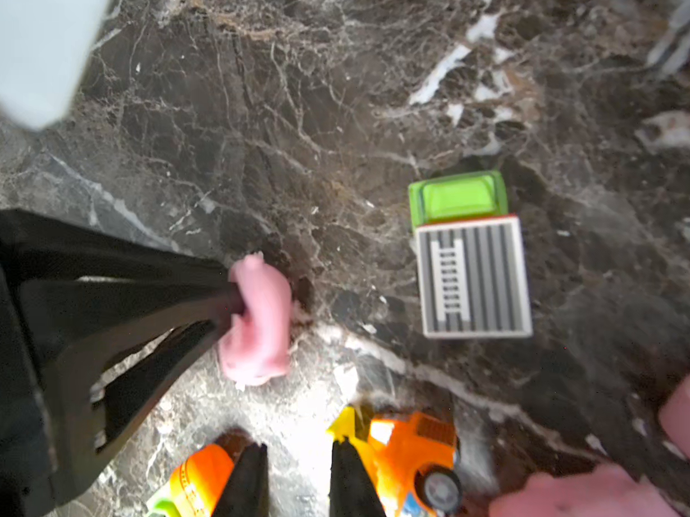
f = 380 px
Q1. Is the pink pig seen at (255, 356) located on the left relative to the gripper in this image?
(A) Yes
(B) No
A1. A

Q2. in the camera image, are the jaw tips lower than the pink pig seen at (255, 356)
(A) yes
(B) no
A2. A

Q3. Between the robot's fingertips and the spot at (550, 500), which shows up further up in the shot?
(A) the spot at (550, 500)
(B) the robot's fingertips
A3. B

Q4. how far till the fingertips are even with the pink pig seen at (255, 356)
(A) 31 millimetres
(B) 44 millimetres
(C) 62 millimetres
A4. B

